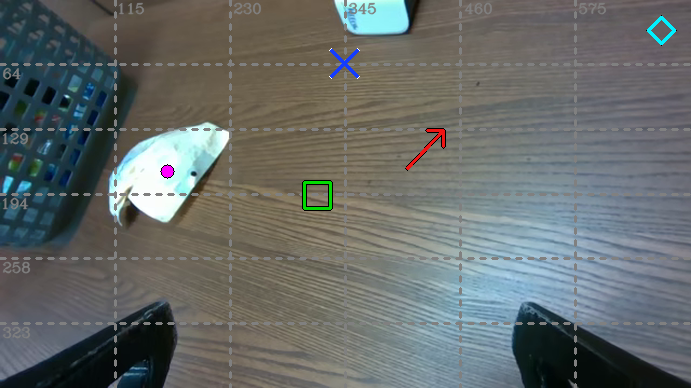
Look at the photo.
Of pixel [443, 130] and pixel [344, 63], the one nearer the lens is pixel [443, 130].
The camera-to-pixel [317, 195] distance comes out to 40.4cm.
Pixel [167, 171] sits 47.6cm from the camera.
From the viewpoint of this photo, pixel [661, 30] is 30.2cm away.
